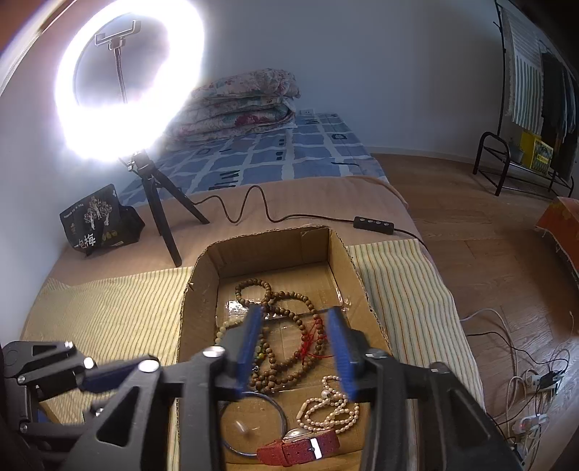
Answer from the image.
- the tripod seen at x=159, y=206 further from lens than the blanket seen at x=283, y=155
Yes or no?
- No.
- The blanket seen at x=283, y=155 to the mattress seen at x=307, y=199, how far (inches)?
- 12.9 inches.
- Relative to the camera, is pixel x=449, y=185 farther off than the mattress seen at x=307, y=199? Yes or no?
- Yes.
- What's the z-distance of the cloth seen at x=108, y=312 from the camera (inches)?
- 10.9 inches.
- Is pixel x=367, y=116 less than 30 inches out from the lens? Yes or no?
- No.
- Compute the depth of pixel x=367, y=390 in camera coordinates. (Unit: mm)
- 63 millimetres.
